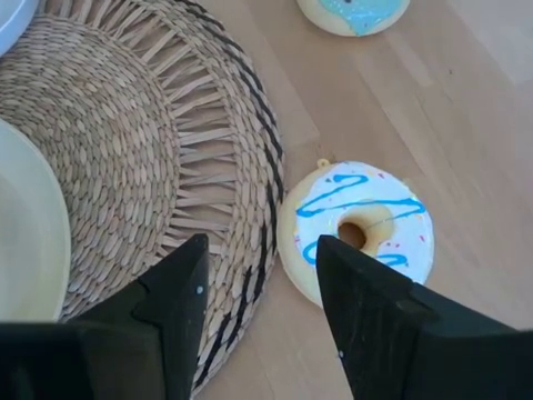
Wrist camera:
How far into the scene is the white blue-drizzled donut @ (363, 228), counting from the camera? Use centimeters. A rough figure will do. roughly 20 cm
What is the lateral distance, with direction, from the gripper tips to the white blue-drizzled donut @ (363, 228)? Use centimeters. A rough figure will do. right by 6 cm
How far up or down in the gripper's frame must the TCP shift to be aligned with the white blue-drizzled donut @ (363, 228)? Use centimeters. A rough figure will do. down by 3 cm
